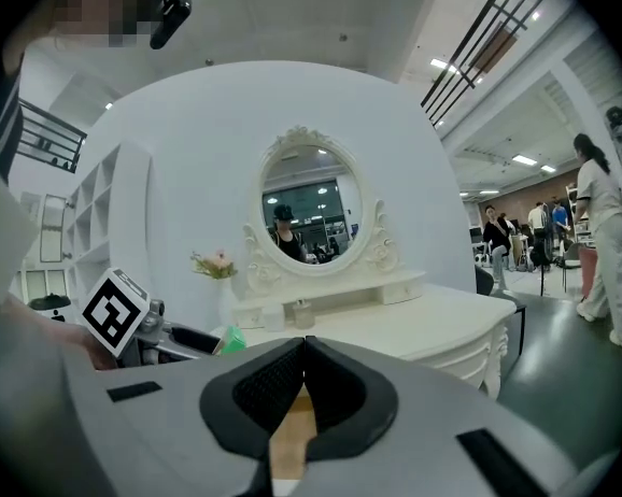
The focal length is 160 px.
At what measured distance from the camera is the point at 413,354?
247mm

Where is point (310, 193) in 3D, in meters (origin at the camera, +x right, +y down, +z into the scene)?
(-0.002, -0.253, 0.724)

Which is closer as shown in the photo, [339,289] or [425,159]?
[339,289]

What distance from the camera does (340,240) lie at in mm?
703

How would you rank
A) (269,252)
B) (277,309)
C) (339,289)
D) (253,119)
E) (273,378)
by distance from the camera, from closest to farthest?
(273,378) < (277,309) < (339,289) < (269,252) < (253,119)

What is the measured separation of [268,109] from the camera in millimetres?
743

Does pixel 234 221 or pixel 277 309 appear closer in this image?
pixel 277 309

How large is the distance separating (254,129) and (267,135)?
0.297 ft

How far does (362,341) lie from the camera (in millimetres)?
342

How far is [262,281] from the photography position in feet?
2.150

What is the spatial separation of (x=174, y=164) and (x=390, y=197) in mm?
1201

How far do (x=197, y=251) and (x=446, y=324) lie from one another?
982 mm

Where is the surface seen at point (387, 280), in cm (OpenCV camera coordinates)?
(28.4, 11.5, 56.2)

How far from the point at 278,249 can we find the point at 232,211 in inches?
11.31

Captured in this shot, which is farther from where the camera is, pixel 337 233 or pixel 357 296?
pixel 337 233

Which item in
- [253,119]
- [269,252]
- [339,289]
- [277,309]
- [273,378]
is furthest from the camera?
[253,119]

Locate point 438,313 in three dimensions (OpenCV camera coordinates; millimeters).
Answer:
(357, 176, 368)

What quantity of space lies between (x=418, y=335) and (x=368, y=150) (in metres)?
0.793

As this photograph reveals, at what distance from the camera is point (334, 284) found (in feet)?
2.102

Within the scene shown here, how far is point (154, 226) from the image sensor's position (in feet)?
2.354

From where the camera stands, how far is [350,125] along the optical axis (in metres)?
0.727

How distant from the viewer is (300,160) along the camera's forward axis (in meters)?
0.731

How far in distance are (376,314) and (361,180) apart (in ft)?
1.835
